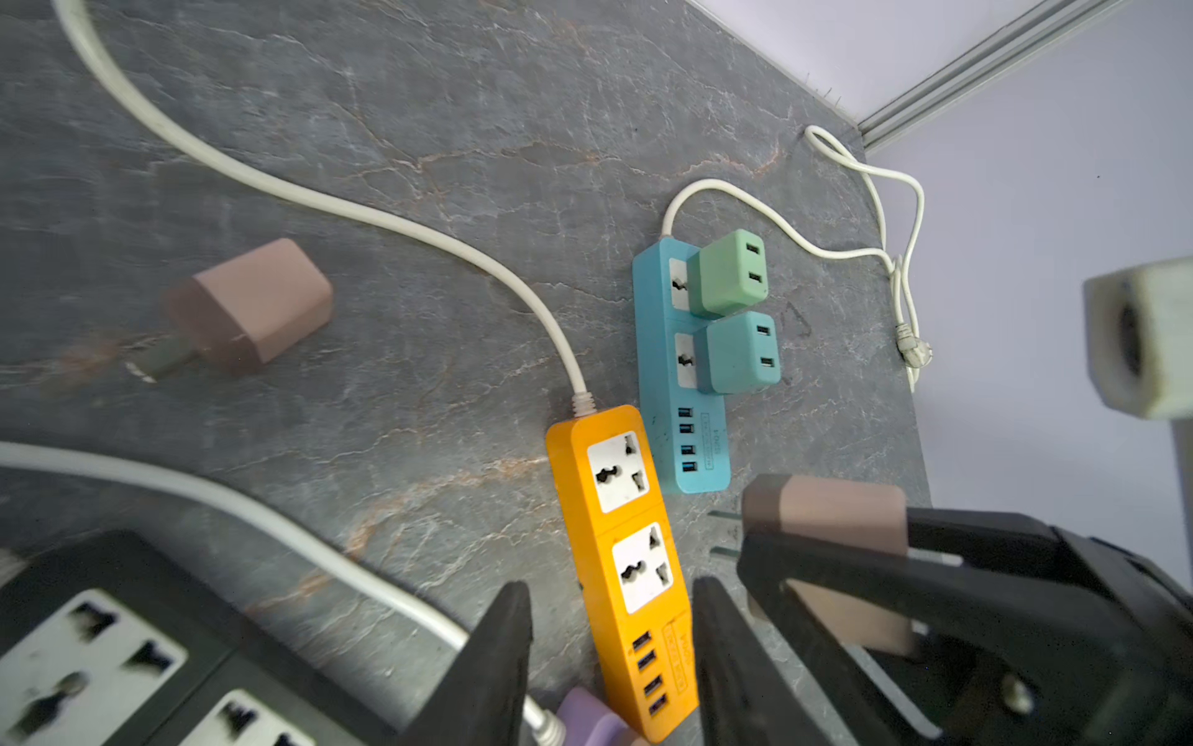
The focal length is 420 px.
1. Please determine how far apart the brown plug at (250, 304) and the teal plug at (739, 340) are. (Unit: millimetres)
The distance is about 227 mm.
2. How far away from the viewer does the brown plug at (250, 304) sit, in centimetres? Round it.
It's 15 cm away.
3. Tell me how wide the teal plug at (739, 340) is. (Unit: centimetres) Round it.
I'd say 5 cm.
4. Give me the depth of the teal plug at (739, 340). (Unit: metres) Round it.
Roughly 0.25 m.
